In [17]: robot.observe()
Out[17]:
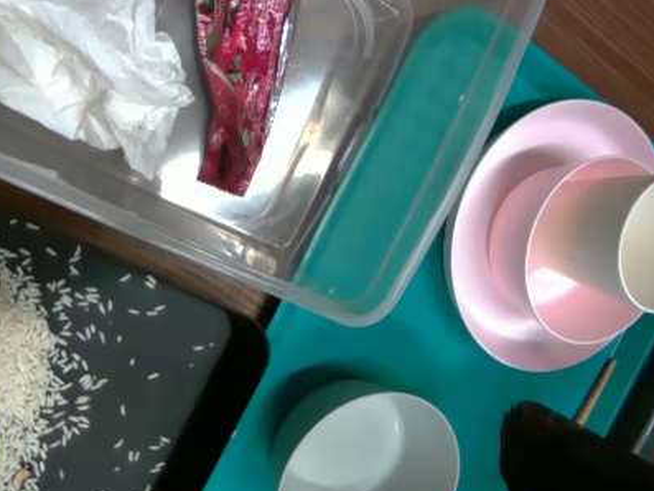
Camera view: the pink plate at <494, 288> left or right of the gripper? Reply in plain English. The pink plate at <494, 288> lies to the gripper's right.
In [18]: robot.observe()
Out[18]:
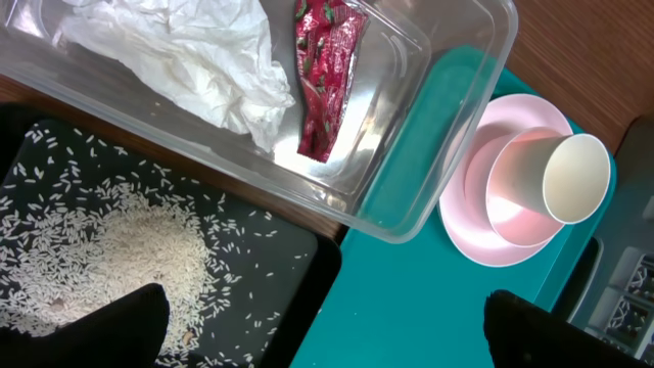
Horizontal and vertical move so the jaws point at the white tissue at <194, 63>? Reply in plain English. Aligning the claw with the white tissue at <194, 63> in the gripper's frame takes 9.6 cm left and 4.7 cm up.
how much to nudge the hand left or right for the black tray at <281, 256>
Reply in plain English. In the left-right direction, the black tray at <281, 256> is displaced from the claw by 4.4 cm left.
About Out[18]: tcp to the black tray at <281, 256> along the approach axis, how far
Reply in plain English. Measured along the approach axis, the fingertips are short of the black tray at <281, 256> by 18.1 cm.
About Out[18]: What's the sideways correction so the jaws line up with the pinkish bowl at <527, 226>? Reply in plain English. The lateral offset of the pinkish bowl at <527, 226> from the gripper fingertips is 22.8 cm right.
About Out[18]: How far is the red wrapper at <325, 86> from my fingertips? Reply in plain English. The gap from the gripper tips to the red wrapper at <325, 86> is around 19.9 cm.
